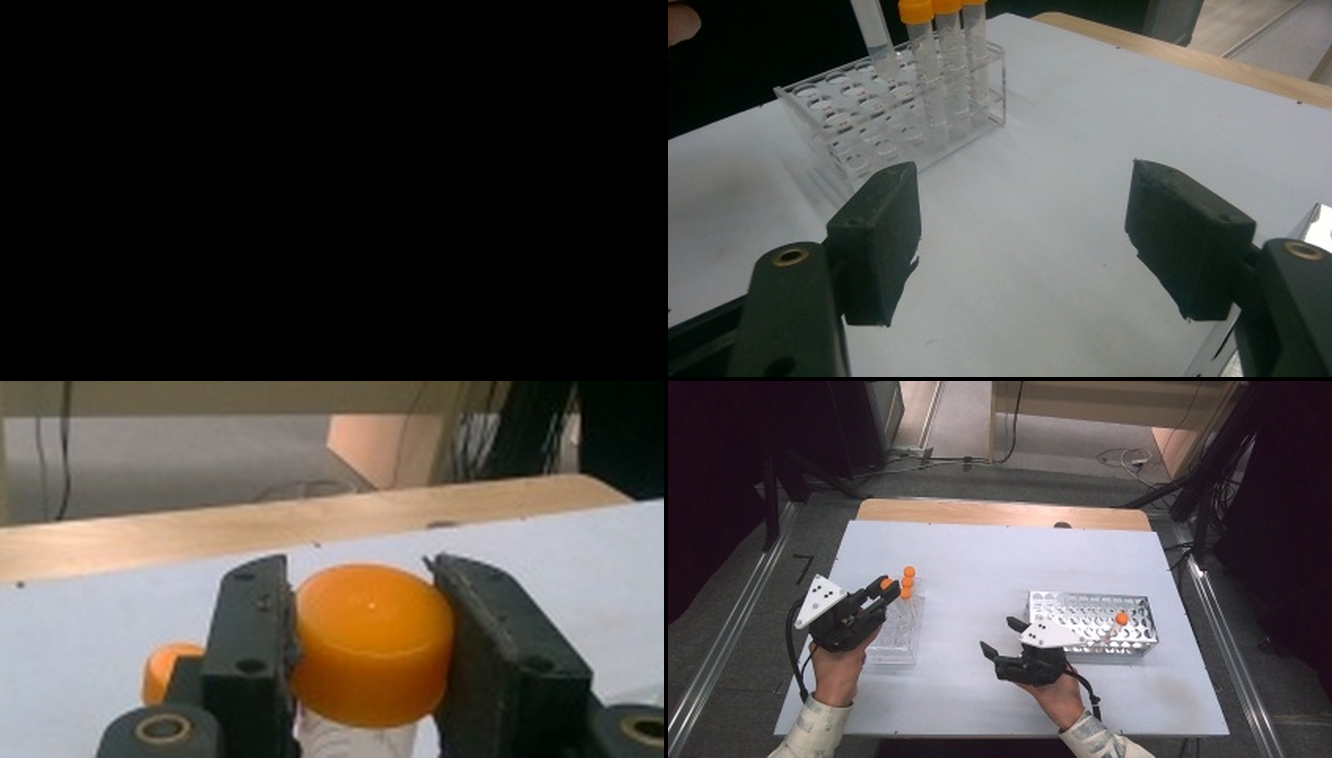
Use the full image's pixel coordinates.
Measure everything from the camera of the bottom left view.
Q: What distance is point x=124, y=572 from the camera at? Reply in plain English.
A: The camera is separated from point x=124, y=572 by 0.436 m.
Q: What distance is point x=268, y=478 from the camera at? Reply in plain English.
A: The camera is separated from point x=268, y=478 by 2.204 m.
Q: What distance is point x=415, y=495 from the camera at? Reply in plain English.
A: The camera is separated from point x=415, y=495 by 0.660 m.
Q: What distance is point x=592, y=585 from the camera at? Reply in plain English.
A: The camera is separated from point x=592, y=585 by 0.532 m.
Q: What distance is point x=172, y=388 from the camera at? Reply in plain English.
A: The camera is separated from point x=172, y=388 by 1.585 m.
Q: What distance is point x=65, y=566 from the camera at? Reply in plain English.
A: The camera is separated from point x=65, y=566 by 0.459 m.
